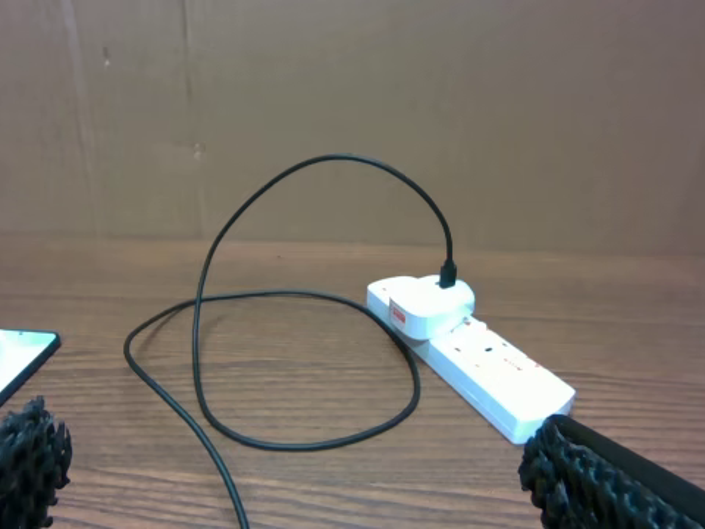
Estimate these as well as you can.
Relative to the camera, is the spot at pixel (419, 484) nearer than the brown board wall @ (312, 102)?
Yes.
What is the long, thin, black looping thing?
It's a cable.
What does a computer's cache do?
It keeps frequently used data close at hand so it can be accessed faster.
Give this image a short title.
Looped cable and power strip
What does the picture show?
A white plug sits in a white power strip on a wooden surface, with a black cable looping from it and black textured gripper fingers at the lower edges.
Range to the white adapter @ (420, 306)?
39.7 cm.
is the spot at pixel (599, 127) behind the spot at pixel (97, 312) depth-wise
Yes.
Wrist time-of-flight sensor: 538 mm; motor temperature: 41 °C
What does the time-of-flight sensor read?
538 mm
